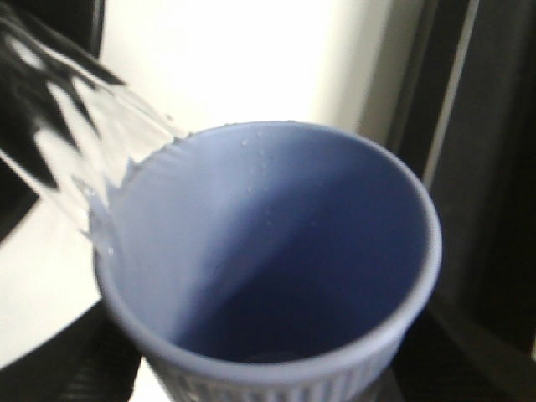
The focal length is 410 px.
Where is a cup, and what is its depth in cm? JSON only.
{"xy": [269, 260], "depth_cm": 15.7}
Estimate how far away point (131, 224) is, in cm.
10.8
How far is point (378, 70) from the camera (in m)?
0.370
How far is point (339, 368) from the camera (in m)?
0.076
